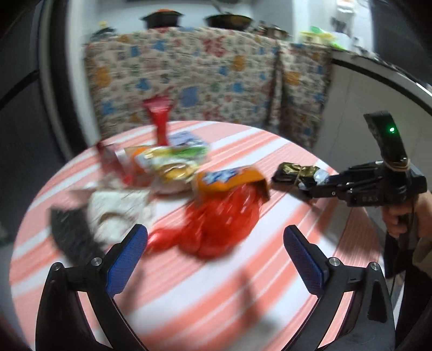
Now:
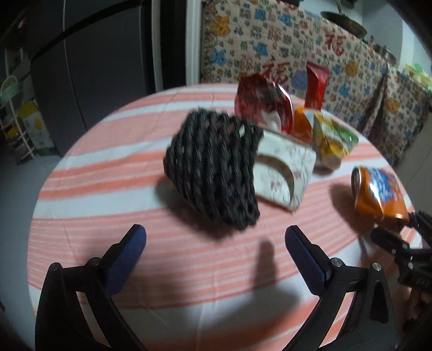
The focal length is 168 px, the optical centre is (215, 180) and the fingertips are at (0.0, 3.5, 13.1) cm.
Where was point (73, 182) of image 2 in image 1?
[26, 265]
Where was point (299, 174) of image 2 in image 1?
[138, 215]
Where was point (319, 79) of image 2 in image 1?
[155, 112]
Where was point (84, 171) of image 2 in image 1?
[29, 256]
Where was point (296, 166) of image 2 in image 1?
[134, 209]
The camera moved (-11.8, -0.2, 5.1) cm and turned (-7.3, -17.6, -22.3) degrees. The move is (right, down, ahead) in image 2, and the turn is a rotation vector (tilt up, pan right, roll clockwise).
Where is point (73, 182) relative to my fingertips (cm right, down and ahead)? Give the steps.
Same point in image 1: (26, 265)
Lens distortion: too large to triangulate
Estimated depth ≈ 15.3 cm
Right of the camera ≈ -17.4 cm
Down from the camera ≈ 0.2 cm
Offset = (right, down, depth) - fingertips = (-17.4, 0.2, 15.3) - (0.0, 3.5, 13.1) = (-17.4, -3.3, 2.2) cm
Between the fingers? no
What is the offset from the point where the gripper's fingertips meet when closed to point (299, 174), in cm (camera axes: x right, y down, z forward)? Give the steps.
Same point in image 1: (138, 215)
Lens distortion: too large to triangulate
Estimated depth ≈ 13.8 cm
Right of the camera ≈ 7.6 cm
Down from the camera ≈ -0.5 cm
Offset = (right, down, depth) - fingertips = (7.6, -0.5, 13.8) - (0.0, 3.5, 13.1) = (7.6, -4.0, 0.7) cm
Between the fingers? no
